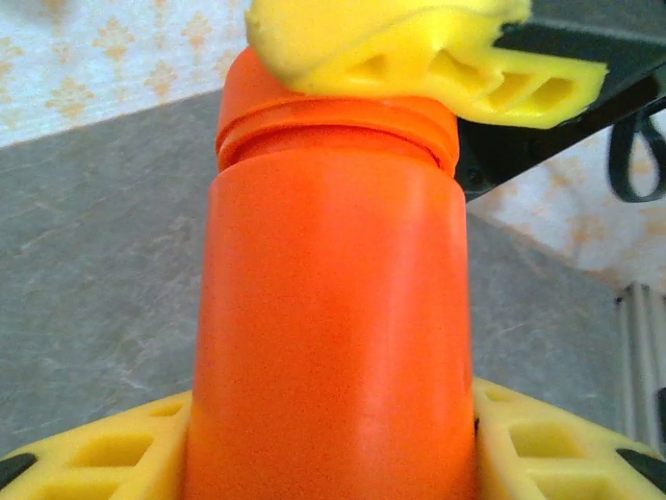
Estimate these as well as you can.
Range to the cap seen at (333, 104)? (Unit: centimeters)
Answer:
Around 6.2 centimeters
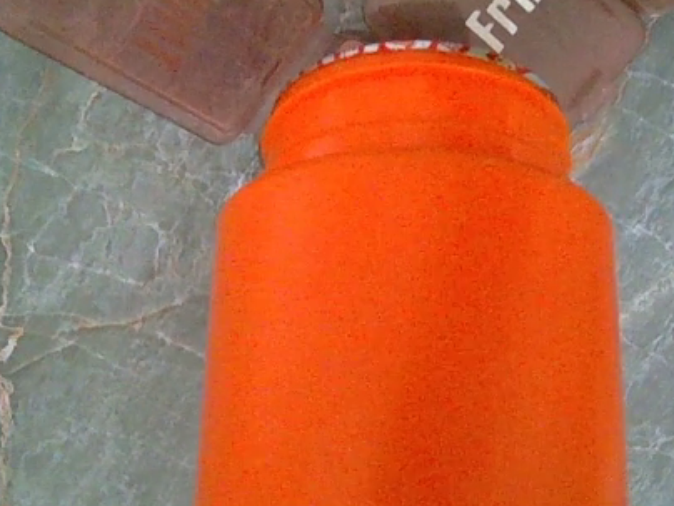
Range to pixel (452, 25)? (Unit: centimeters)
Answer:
Around 10.5 centimeters
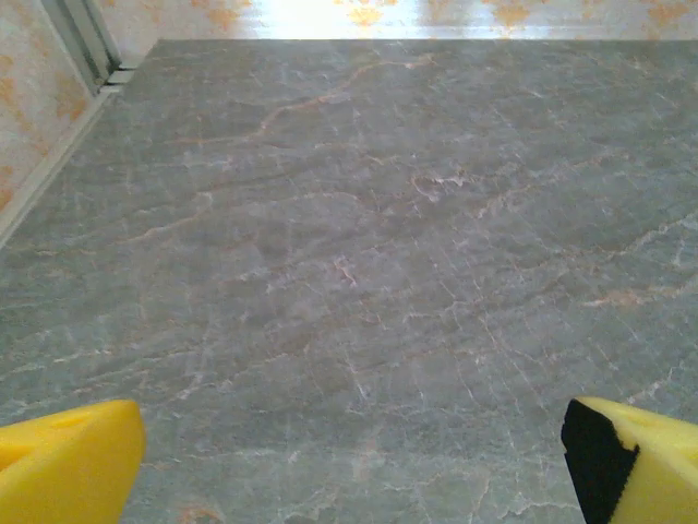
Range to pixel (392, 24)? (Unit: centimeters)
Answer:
Around 42.9 centimeters
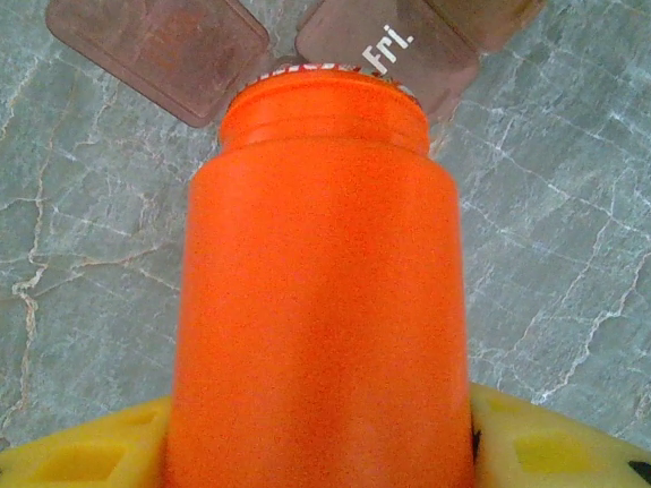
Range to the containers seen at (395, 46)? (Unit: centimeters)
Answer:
Around 10.5 centimeters
